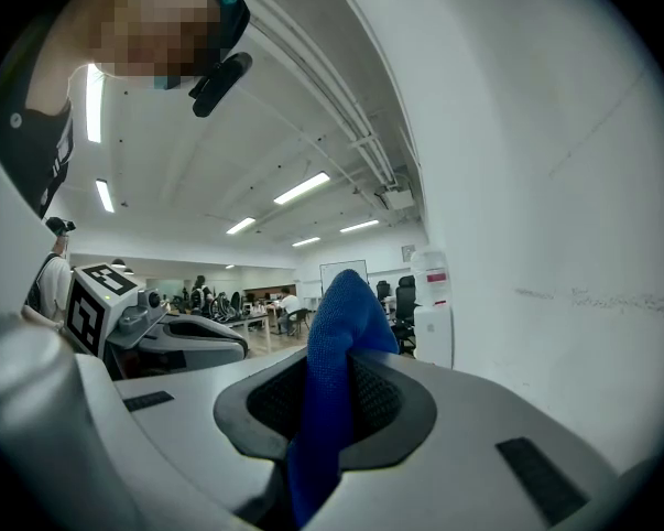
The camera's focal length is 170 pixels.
### What distance separates the spot at <322, 272> from the camera? Round it. Tell me briefly.
The spot at <322, 272> lies at roughly 4.3 m from the camera.

### Estimate depth: the spot at <363, 272>. Round it. Tell me briefly.
From the viewpoint of this photo, the spot at <363, 272> is 3.9 m away.

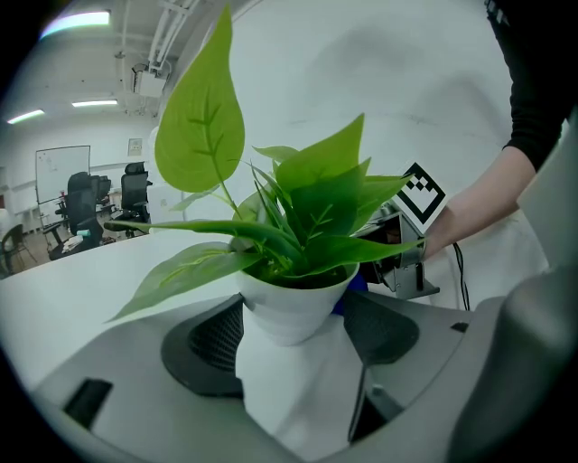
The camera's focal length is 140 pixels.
### What distance separates the spot at <164, 209> from the camera? Round it. Tell me briefly.
The spot at <164, 209> lies at roughly 0.9 m from the camera.

### Estimate depth: the spot at <265, 108>. Round it. Tell me briefly.
From the viewpoint of this photo, the spot at <265, 108> is 0.4 m away.

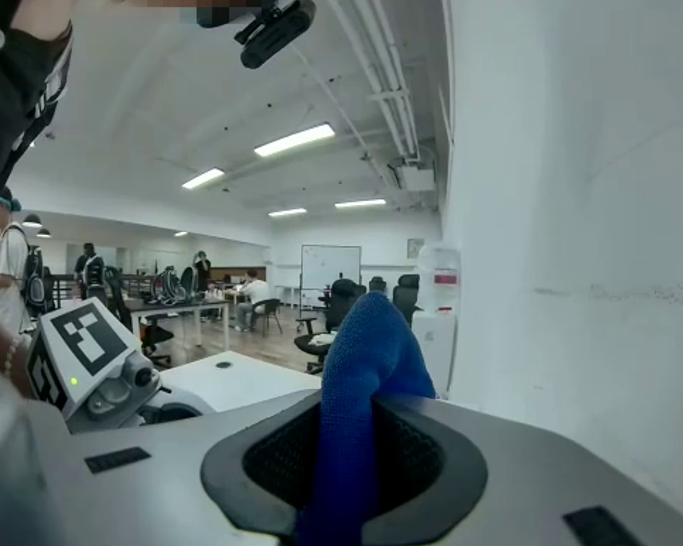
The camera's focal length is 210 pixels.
### What distance separates the spot at <301, 180> from the camera? Round it. Tell me briefly.
The spot at <301, 180> lies at roughly 4.8 m from the camera.

### Estimate depth: the spot at <439, 277>. Round it. Tell me briefly.
From the viewpoint of this photo, the spot at <439, 277> is 1.3 m away.

